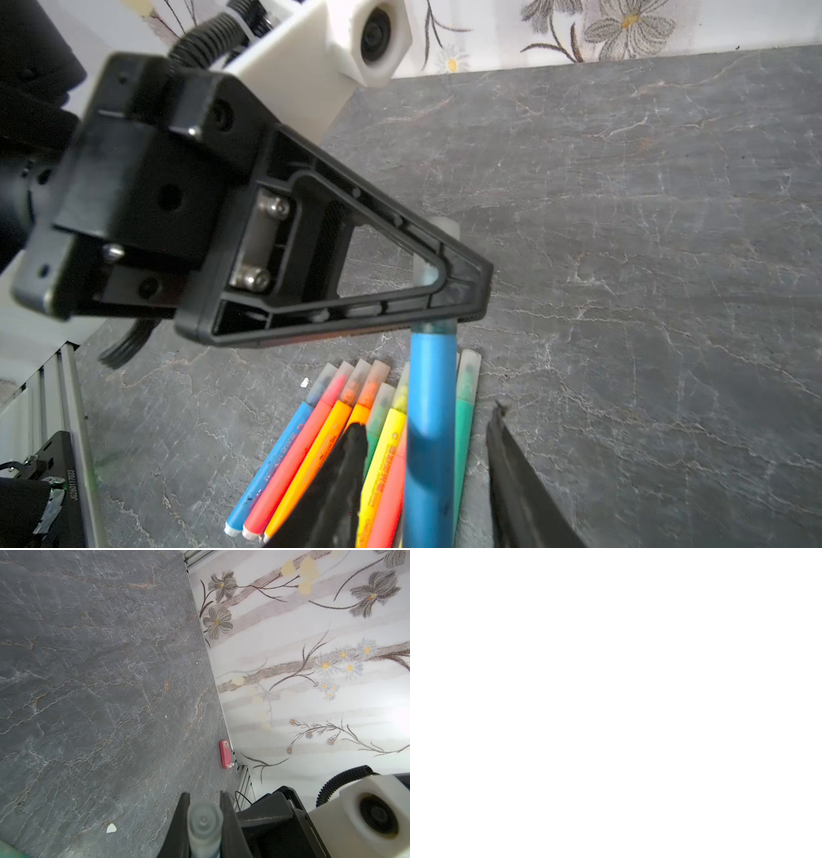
Prompt: Would pixel (328,806) be farther from the viewpoint than the translucent pen cap at (204,819)? Answer yes or no.
Response: Yes.

Prompt: Report the depth value at pixel (168,719). A rough figure will do. Don't use digits.
Response: Three hundred fourteen millimetres.

Prompt: Length of the straight line joining the translucent pen cap at (204,819) and pixel (119,767)? A rough figure will do. Don't use digits.
Response: One hundred seventy-seven millimetres.

Prompt: Tell me the distance between the camera and pixel (120,563). A rough figure will do. Don't use digits.
Response: Two hundred seventy-eight millimetres.

Prompt: What is the distance between the camera and pixel (192,696)? A rough figure will do. Don't use digits.
Response: Four hundred ten millimetres.

